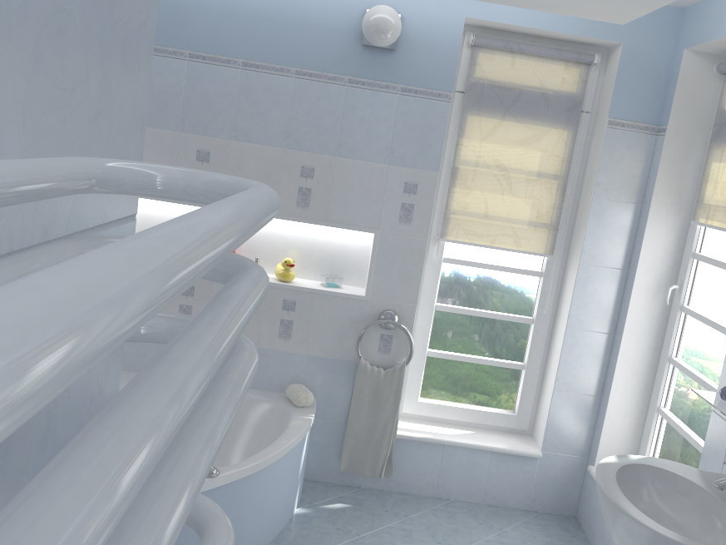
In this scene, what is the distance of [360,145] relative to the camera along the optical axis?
3.55 meters

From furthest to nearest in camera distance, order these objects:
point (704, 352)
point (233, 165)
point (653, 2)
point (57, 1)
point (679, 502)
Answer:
1. point (233, 165)
2. point (704, 352)
3. point (653, 2)
4. point (679, 502)
5. point (57, 1)

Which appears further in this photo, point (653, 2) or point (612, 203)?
point (612, 203)

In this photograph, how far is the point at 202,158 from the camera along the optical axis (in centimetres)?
356

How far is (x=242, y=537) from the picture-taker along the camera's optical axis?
9.80 feet

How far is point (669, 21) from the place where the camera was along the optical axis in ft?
11.3

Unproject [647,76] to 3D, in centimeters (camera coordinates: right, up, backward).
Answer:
(136, 93, -348)

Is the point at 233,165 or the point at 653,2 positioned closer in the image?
the point at 653,2

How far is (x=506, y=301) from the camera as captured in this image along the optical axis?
3884 millimetres

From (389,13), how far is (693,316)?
1932 millimetres

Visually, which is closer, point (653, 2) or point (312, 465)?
point (653, 2)

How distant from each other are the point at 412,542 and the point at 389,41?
2.28 m

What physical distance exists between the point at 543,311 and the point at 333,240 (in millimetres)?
1166

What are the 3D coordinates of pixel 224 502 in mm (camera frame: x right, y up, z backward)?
(-530, -885, -2852)

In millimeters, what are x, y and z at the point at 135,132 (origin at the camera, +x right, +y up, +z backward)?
(-172, 106, -561)

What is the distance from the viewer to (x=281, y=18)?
3.45 m

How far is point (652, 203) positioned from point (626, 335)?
2.15 ft

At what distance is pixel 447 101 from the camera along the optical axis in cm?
351

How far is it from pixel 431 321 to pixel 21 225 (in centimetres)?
355

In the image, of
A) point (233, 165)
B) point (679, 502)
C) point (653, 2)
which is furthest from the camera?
point (233, 165)

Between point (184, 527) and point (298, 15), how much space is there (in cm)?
228

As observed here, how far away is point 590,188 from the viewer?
3.63m

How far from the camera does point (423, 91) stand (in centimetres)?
350
